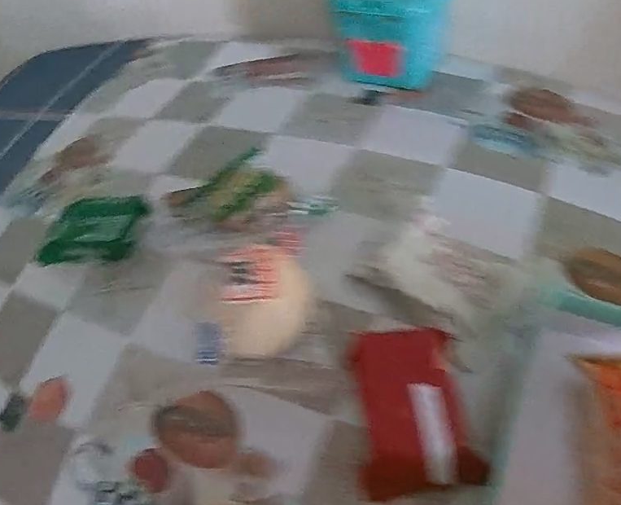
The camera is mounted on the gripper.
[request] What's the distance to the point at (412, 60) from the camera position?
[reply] around 371 mm
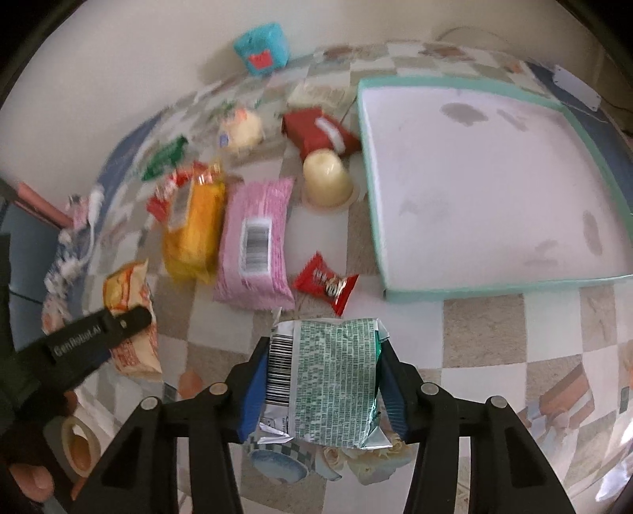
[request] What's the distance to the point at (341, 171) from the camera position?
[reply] around 164 mm
